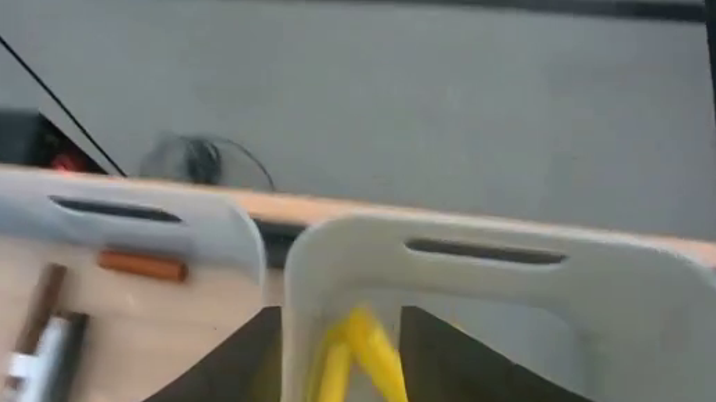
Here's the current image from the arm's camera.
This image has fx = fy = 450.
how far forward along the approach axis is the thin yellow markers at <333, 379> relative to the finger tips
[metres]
0.070 metres
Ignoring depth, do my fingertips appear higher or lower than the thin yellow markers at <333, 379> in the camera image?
higher
